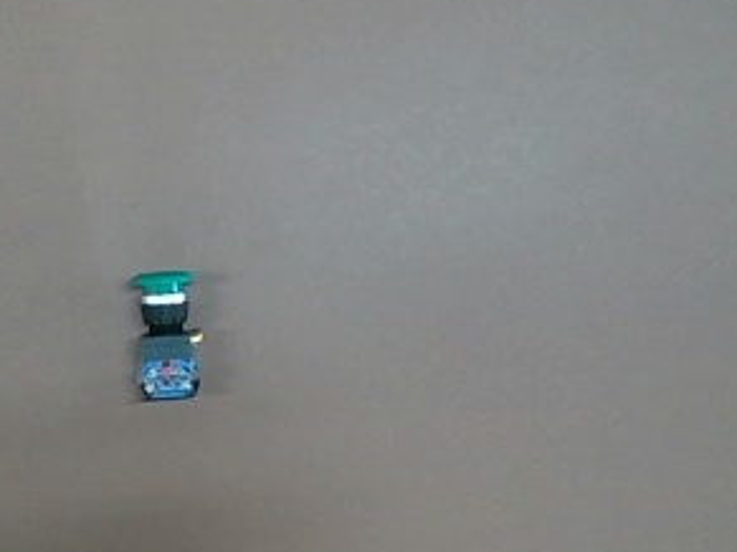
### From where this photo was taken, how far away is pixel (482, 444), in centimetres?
Roughly 64.3 centimetres

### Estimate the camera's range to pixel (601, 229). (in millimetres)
Roughly 647 millimetres

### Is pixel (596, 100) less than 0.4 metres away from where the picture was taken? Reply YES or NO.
NO

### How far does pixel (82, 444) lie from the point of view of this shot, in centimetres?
Roughly 61.8 centimetres

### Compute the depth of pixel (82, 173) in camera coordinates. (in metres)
Roughly 0.614 metres

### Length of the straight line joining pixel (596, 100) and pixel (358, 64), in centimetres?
Roughly 15.3 centimetres

